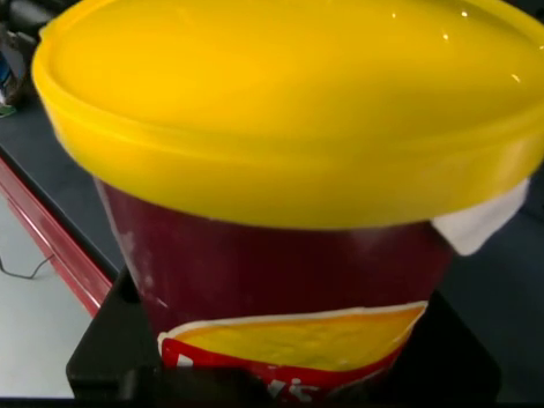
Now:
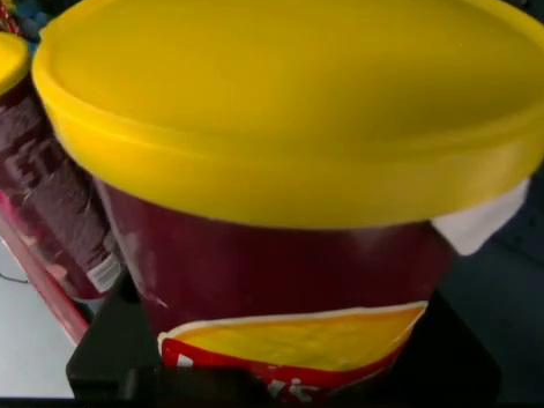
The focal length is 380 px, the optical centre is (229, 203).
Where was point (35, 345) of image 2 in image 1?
[40, 340]
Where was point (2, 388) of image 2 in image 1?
[7, 383]
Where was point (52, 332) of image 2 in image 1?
[57, 327]
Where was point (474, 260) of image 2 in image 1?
hidden
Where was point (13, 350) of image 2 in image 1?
[17, 345]
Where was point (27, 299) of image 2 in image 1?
[32, 295]
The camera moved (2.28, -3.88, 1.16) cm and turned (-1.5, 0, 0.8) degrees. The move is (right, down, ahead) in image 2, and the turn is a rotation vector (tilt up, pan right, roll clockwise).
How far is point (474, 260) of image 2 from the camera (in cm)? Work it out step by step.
In image 1: hidden, so can't triangulate
Depth by eye ≈ 30.6 cm
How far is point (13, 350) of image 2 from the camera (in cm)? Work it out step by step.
In image 1: (17, 345)
Lens distortion: small
Without the rotation = (17, 345) rotated by (1.5, 0, -0.8) degrees = (21, 337)
Disparity in y = 337 - 350 = -13 px
Pixels from centre = 337 - 203 = 134 px
Depth = (focal length * move down - pixels from centre * move ahead) / disparity = (380 * (-3.88) - 134 * 1.16) / (-13) = (-1474.4 - 155.44) / (-13) = -1629.84 / (-13) = 125.4 cm
